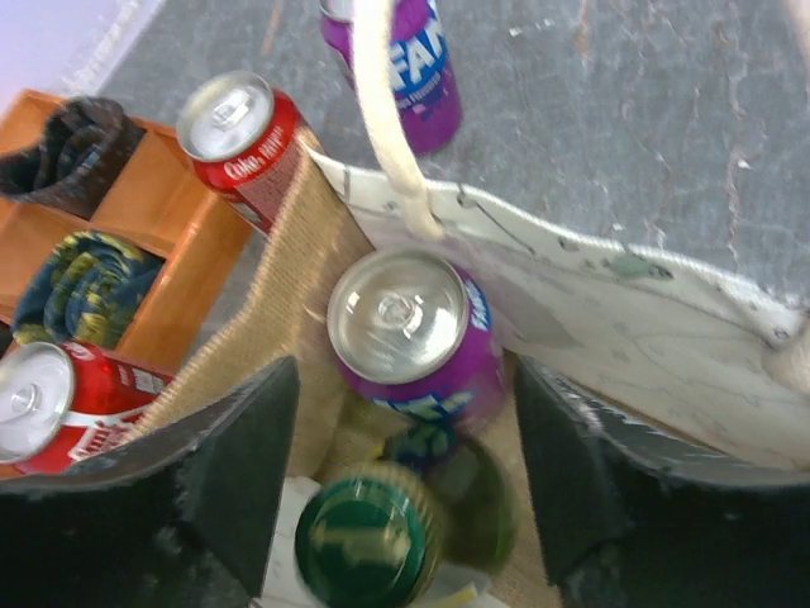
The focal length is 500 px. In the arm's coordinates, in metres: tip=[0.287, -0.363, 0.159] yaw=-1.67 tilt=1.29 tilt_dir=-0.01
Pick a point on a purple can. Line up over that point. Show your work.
Purple can: pixel (418, 348)
Where the gripper would land: (429, 387)
Gap right in the picture ≈ -0.002 m
Gap up in the picture ≈ 0.013 m
Picture right, in the arm's axes = (cos(yaw), sin(yaw)) = (cos(-1.67), sin(-1.67)) = (-0.099, -0.995)
Picture up, in the arm's axes = (-sin(yaw), cos(yaw)) = (0.995, -0.099)
Move = gap right × picture right + gap up × picture up = -0.002 × (-0.099, -0.995) + 0.013 × (0.995, -0.099) = (0.013, 0.001) m
Goal = tip + move = (0.287, -0.363) + (0.013, 0.001) = (0.300, -0.362) m
Distance to move = √(0.013² + 0.001²) = 0.013 m
Lined up to begin with (within 0.02 m)? 0.013 < 0.02, so yes
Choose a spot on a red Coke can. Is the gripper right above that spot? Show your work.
Red Coke can: pixel (237, 123)
Where the gripper would land: (429, 387)
Gap right in the picture ≈ -0.094 m
Gap up in the picture ≈ 0.138 m
Picture right, in the arm's axes = (cos(yaw), sin(yaw)) = (cos(-1.67), sin(-1.67)) = (-0.099, -0.995)
Picture up, in the arm's axes = (-sin(yaw), cos(yaw)) = (0.995, -0.099)
Move = gap right × picture right + gap up × picture up = -0.094 × (-0.099, -0.995) + 0.138 × (0.995, -0.099) = (0.147, 0.080) m
Goal = tip + move = (0.287, -0.363) + (0.147, 0.080) = (0.434, -0.283) m
Distance to move = √(0.147² + 0.080²) = 0.167 m
Lined up (within 0.02 m)? 0.167 ≥ 0.02, so no
